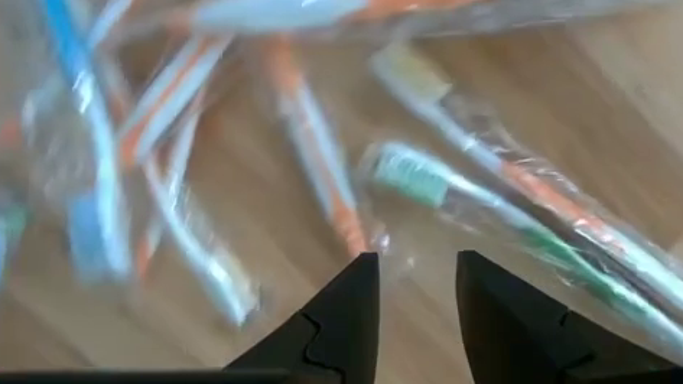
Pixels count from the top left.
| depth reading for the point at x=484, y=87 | 18 cm. |
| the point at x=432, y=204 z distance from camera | 19 cm. |
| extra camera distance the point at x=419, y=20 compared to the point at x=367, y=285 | 9 cm. |
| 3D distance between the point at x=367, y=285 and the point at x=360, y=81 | 12 cm. |
